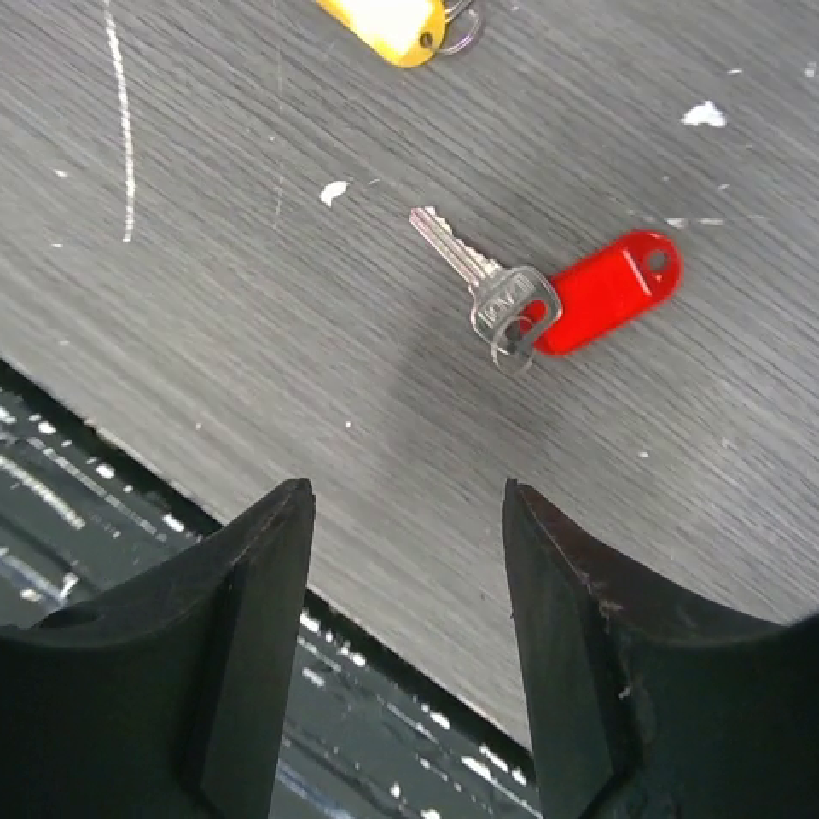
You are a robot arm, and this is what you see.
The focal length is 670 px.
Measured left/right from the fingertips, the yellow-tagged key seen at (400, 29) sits 2mm left.
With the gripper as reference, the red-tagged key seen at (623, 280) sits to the right.
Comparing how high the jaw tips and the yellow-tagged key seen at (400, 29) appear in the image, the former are lower.
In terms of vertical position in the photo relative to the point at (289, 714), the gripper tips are further up.
